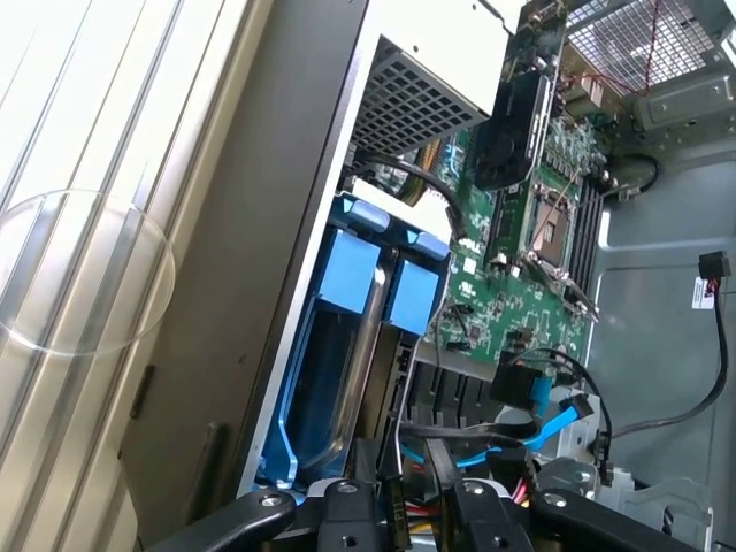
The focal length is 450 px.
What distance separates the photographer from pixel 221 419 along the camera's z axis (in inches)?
5.67

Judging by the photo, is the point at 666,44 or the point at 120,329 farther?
the point at 666,44

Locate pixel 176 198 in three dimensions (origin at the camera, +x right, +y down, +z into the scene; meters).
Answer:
(-0.120, -0.052, 0.284)

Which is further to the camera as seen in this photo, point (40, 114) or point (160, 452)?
point (40, 114)

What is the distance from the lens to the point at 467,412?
11.06 inches

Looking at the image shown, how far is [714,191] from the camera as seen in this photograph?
422 mm

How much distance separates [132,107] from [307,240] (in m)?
0.20

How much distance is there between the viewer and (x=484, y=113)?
0.19m

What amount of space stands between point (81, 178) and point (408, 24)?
0.20 m

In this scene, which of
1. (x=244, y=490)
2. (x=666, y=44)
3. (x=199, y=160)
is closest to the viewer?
(x=244, y=490)

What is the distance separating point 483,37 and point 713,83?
0.35 metres

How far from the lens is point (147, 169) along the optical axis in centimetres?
27.5

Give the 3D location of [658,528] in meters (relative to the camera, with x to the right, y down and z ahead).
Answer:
(0.224, 0.190, 0.344)

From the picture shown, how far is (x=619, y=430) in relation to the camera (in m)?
0.37

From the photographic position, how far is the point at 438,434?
191mm

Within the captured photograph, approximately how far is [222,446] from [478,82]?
6.74 inches

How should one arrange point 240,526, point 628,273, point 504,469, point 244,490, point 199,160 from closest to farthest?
point 240,526, point 244,490, point 504,469, point 199,160, point 628,273

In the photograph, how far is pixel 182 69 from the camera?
0.29 m

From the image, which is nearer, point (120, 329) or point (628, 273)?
point (120, 329)

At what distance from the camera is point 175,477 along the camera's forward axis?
6.42 inches

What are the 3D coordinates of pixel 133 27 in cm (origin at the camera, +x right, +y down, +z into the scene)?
(-14.2, -15.5, 27.3)

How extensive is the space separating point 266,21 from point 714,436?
47.1 centimetres

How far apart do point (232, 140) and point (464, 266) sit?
0.21 m
